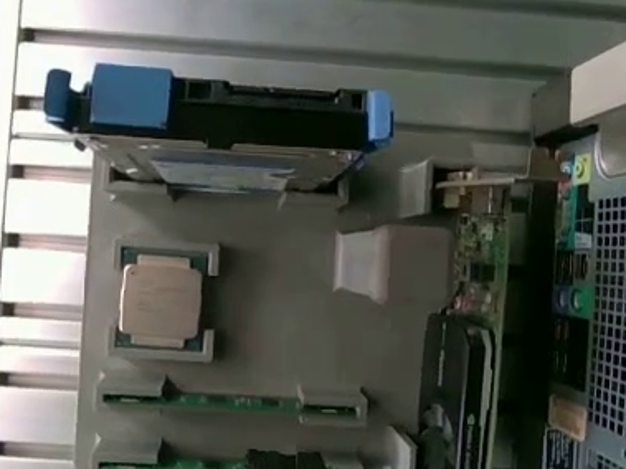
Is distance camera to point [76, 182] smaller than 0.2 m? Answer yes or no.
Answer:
No
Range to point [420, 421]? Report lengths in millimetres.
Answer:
353 mm
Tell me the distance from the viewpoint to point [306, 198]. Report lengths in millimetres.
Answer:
342 mm
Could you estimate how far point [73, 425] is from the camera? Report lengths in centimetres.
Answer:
36 cm
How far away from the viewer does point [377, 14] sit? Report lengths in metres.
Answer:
0.39 m
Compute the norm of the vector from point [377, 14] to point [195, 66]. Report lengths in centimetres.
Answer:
11 cm
